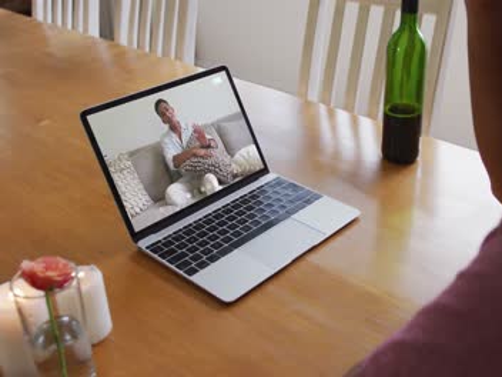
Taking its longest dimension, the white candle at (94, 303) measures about 10 centimeters.
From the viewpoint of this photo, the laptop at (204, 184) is 147 centimeters away.
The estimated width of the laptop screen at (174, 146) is 22 centimeters.
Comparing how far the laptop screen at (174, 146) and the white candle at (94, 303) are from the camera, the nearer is the white candle.
